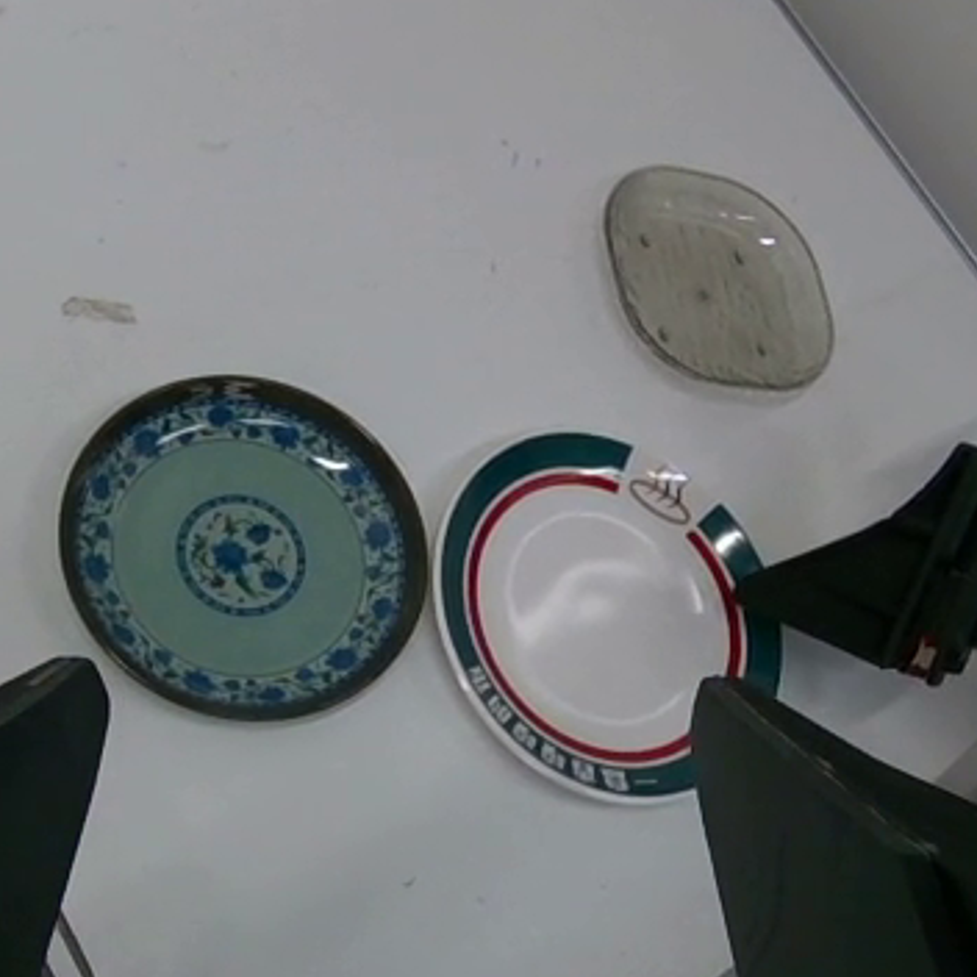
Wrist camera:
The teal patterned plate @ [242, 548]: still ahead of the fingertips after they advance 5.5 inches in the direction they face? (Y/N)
Y
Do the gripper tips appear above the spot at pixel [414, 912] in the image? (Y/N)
Y
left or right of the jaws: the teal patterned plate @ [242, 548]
left
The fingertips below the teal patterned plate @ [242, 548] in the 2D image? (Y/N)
Y
